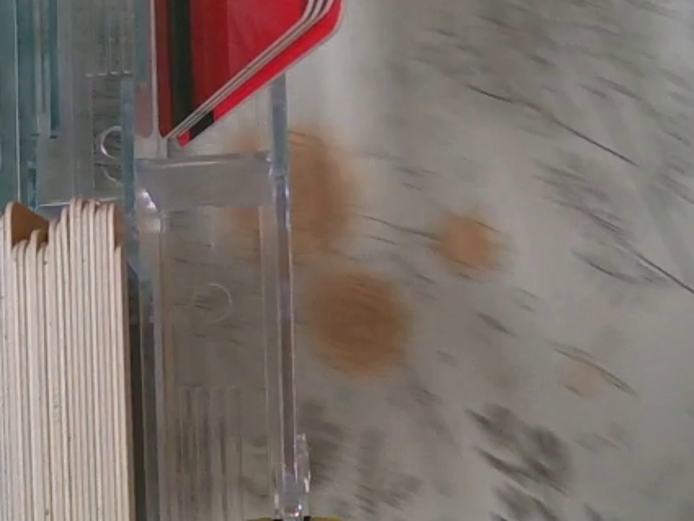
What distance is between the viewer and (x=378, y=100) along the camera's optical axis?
0.187 meters

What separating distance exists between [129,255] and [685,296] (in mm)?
156

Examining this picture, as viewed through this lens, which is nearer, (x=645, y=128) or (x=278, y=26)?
(x=278, y=26)

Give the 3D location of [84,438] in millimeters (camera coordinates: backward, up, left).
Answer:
(-87, -25, 38)

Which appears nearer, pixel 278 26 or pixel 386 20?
pixel 278 26

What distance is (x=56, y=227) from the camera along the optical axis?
0.089 m

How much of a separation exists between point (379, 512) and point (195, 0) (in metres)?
0.139

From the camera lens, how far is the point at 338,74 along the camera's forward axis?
18.8 centimetres

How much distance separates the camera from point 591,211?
185mm

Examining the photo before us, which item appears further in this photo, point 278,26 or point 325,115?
point 325,115

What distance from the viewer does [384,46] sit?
18.9 centimetres

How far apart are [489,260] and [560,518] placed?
74mm

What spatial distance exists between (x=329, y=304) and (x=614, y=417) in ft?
0.278

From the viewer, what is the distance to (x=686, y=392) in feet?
0.595

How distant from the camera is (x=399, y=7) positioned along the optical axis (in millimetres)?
190

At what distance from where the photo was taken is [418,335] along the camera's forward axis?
18.1cm

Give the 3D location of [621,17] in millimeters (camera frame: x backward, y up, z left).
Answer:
(-191, 67, -76)

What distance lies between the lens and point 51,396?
0.087m

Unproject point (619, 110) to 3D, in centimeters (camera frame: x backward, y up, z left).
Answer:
(-18.8, 4.1, -7.5)

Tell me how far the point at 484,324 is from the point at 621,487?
0.192 ft
